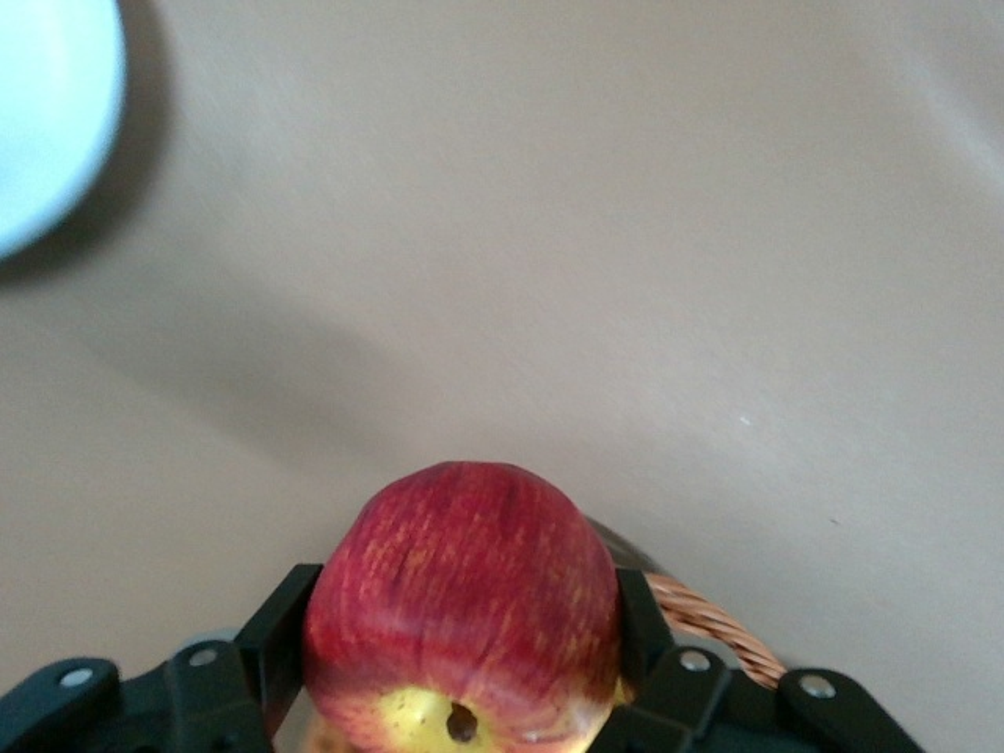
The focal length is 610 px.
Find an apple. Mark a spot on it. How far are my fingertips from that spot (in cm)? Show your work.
Where the fingertips would meet: at (468, 613), depth ≈ 16.4 cm
Apple: at (461, 620), depth ≈ 11.2 cm
Forward = object depth - fingertip depth = 11.2 - 16.4 = -5.2 cm
Right of the fingertips ≈ 0.2 cm
Down from the fingertips ≈ -1.8 cm
Straight-line distance = √(forward² + right² + down²) = √((-5.2)² + 0.2² + (-1.8)²) = 5.5 cm
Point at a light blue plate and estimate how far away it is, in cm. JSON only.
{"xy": [60, 46], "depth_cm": 27.3}
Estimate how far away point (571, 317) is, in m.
0.318
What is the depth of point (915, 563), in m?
0.354
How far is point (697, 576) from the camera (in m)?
0.344
